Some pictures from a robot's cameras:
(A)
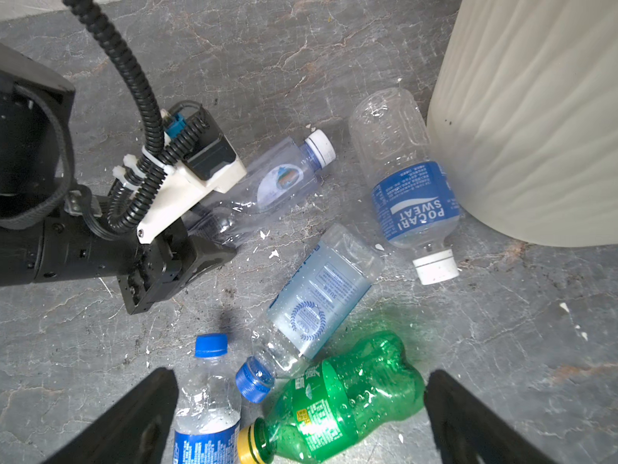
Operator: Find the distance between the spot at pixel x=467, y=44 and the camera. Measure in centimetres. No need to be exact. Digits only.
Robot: 16
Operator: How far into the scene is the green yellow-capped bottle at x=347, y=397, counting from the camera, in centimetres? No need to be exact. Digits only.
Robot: 20
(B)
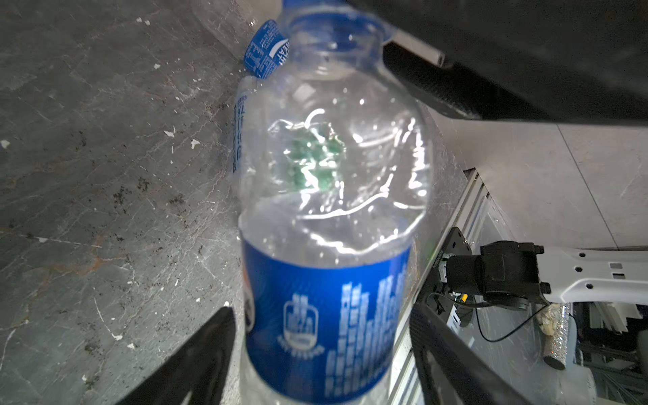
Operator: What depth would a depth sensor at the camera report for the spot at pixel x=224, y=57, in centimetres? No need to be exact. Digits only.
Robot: 30
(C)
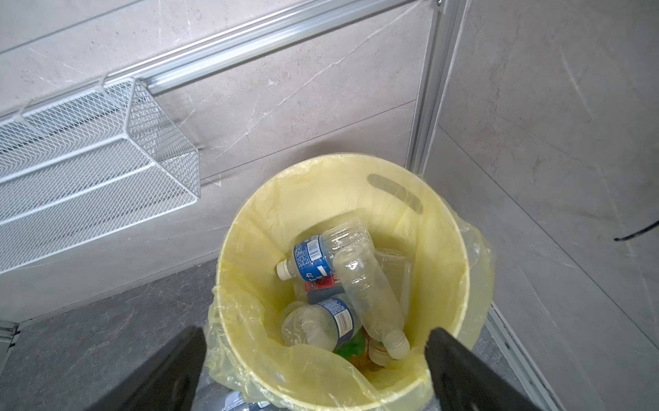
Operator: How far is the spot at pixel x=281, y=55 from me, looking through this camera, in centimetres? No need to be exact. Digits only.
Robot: 34
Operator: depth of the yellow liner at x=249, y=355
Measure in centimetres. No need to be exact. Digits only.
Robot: 21
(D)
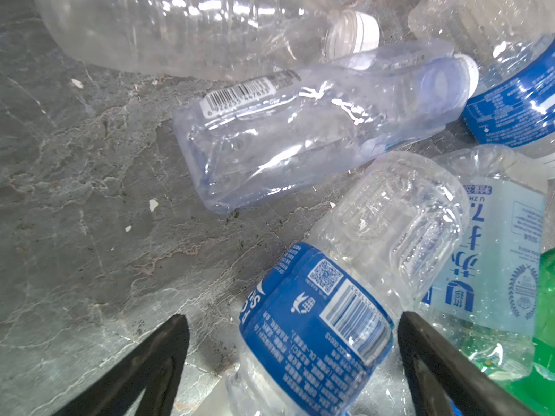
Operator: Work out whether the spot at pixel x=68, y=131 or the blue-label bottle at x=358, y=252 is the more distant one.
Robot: spot at pixel x=68, y=131
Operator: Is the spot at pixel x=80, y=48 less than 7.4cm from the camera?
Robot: No
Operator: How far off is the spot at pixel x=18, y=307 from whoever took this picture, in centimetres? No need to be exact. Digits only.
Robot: 12
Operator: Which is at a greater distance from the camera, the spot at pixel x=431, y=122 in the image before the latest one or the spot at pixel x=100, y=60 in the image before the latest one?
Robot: spot at pixel x=431, y=122 in the image before the latest one
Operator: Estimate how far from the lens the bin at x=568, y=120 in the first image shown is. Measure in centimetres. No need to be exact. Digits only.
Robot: 12
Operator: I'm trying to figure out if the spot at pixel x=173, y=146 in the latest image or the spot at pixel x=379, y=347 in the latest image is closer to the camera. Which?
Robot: spot at pixel x=379, y=347 in the latest image
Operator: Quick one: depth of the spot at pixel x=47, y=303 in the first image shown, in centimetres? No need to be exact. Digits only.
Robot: 32
